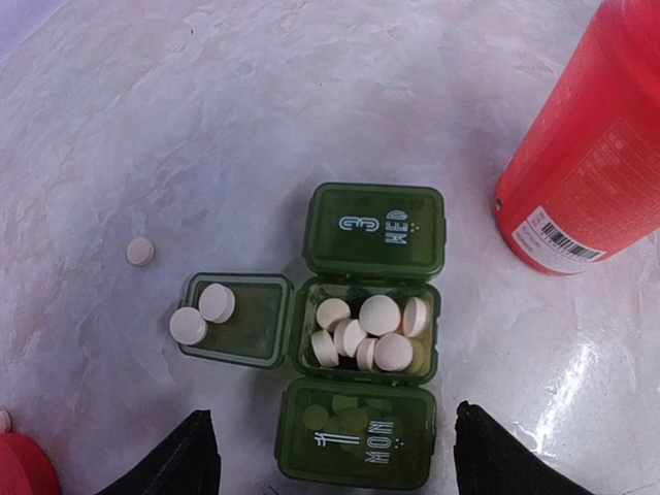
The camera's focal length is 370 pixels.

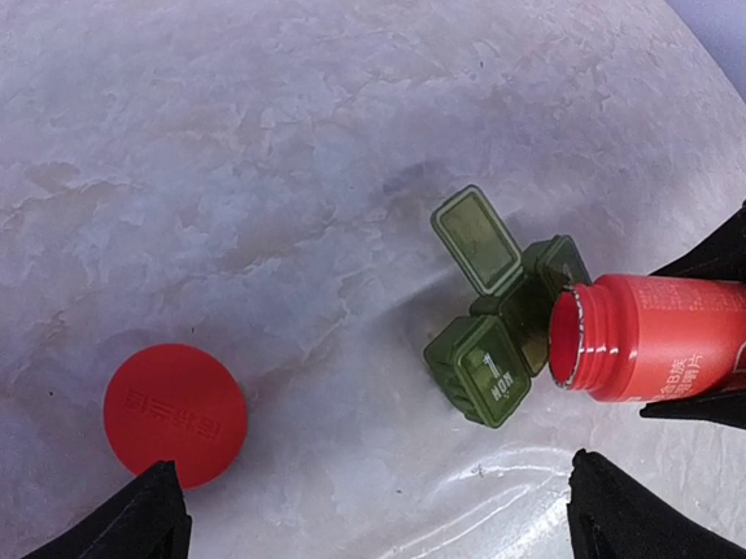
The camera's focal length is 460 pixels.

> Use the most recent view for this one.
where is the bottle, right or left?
right
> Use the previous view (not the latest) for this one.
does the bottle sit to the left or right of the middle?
right
